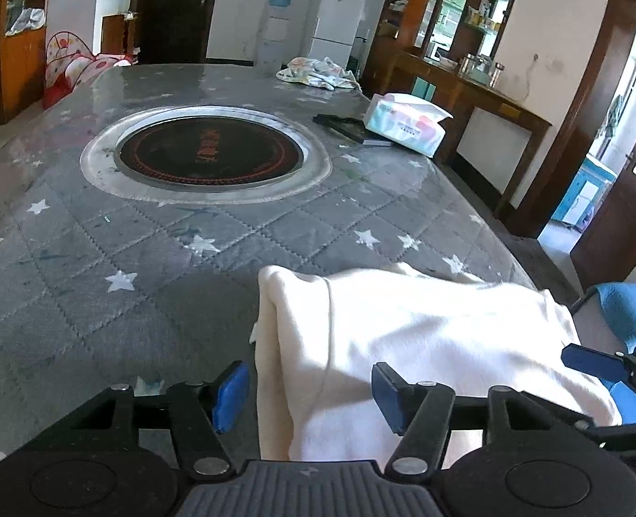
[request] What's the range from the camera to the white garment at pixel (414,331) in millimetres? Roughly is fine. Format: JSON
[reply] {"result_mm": 200}
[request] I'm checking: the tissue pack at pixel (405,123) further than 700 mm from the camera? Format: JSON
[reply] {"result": false}
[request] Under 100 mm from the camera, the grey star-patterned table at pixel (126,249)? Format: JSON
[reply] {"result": false}
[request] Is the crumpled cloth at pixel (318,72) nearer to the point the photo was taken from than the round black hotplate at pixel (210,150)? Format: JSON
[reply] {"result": false}
